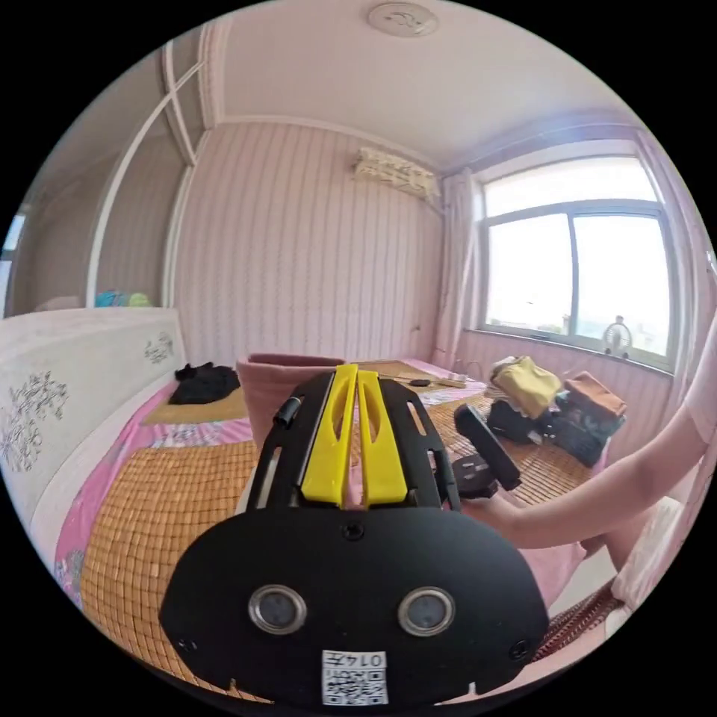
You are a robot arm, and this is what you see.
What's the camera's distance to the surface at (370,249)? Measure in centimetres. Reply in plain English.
Close to 201cm.
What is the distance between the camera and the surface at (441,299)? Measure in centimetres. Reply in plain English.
248cm, roughly.
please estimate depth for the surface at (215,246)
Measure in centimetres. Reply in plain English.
It's about 139cm away.
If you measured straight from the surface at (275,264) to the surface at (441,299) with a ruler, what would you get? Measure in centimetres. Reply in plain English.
Just about 197cm.
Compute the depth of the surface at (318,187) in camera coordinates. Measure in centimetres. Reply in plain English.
It's roughly 161cm from the lens.
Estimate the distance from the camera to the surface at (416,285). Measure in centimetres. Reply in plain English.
I'd say 236cm.
